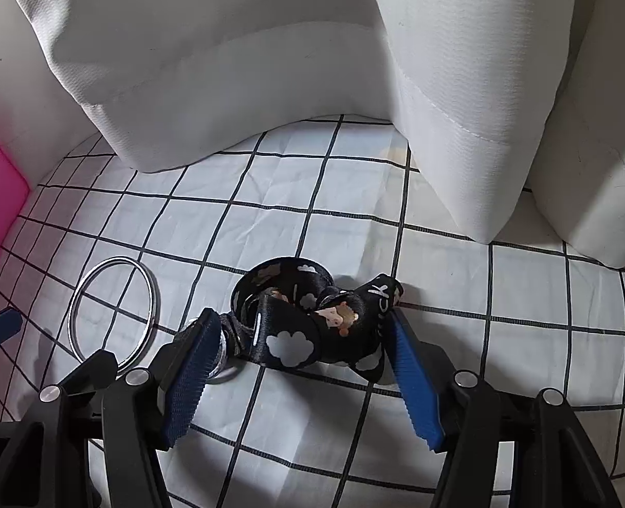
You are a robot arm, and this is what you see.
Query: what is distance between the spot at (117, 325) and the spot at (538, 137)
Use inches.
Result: 8.4 inches
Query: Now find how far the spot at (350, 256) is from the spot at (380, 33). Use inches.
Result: 4.4 inches
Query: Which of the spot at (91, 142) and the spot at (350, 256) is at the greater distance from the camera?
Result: the spot at (91, 142)
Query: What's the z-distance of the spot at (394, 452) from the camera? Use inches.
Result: 4.1 inches
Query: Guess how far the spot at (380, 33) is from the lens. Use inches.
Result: 4.9 inches
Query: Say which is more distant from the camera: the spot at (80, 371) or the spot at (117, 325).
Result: the spot at (117, 325)
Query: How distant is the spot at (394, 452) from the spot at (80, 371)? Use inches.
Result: 5.1 inches
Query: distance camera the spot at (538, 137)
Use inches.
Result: 3.4 inches
